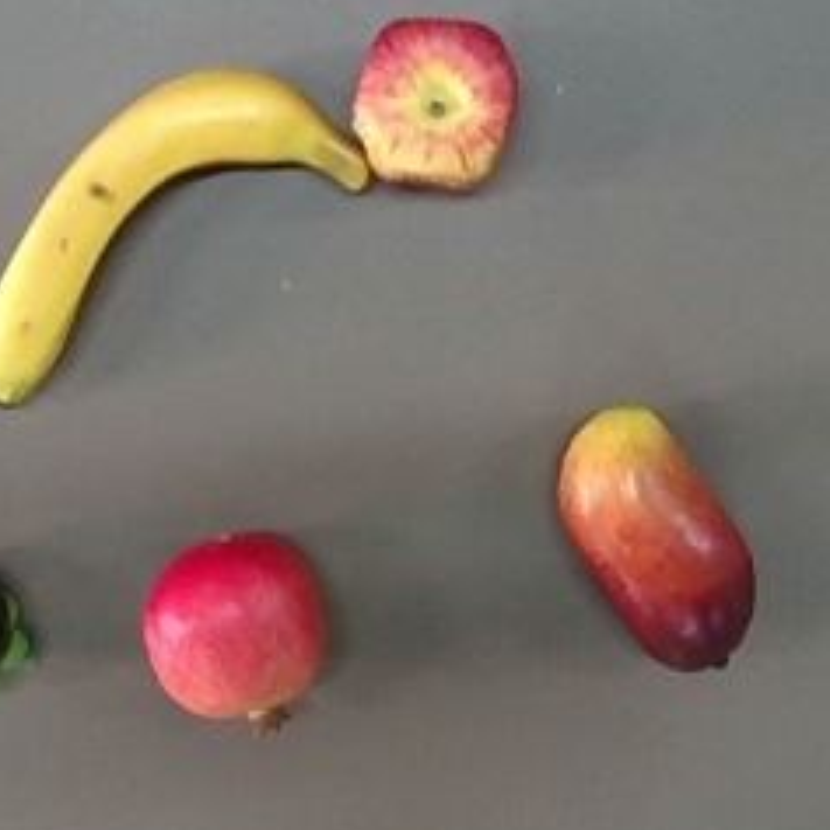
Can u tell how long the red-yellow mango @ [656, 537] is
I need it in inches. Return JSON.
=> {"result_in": 4.5}
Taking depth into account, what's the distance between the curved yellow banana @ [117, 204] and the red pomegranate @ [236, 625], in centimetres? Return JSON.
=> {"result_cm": 17.8}
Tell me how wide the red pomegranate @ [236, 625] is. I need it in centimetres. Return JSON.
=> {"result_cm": 7.7}
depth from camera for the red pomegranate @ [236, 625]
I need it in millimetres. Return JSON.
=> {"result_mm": 557}
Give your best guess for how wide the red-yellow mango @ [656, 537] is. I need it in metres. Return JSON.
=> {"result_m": 0.064}
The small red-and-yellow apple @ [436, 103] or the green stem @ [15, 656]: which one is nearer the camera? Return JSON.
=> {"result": "small red-and-yellow apple"}
